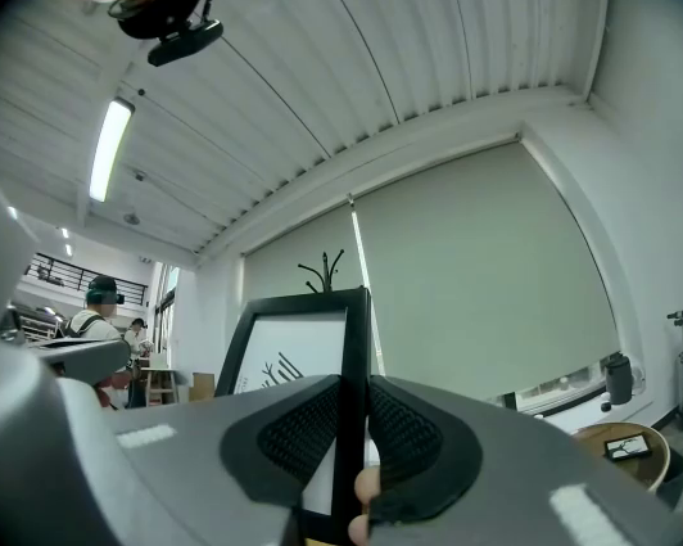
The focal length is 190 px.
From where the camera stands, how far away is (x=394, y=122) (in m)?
1.420

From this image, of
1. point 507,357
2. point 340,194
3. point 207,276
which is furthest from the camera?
point 207,276

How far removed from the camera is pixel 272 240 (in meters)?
2.318

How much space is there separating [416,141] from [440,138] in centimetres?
21.1

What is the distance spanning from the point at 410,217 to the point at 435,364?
1122 mm

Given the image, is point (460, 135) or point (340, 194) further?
point (340, 194)

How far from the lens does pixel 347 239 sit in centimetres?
174.4

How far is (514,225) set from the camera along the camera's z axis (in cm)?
105.5

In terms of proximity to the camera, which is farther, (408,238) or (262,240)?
(262,240)

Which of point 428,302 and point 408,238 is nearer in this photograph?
point 428,302

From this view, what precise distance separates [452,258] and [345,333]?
137.1 centimetres

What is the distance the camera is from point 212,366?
6.944ft

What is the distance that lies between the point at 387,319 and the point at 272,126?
1.804 meters

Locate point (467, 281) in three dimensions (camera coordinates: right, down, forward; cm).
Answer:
(84.8, 5.6, 114.6)

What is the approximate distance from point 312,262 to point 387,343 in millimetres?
1034

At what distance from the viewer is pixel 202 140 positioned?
51.68 inches

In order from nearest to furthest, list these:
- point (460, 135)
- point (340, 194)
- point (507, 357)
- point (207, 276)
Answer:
point (507, 357)
point (460, 135)
point (340, 194)
point (207, 276)

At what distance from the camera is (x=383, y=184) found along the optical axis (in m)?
1.685

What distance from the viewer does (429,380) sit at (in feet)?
3.615

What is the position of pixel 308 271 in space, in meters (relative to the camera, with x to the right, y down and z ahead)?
(-0.321, -0.013, 1.887)

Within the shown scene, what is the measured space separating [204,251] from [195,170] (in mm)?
1583

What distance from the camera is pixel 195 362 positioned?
2.389 metres

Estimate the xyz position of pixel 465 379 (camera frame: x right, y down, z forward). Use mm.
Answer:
(782, 678, 989)
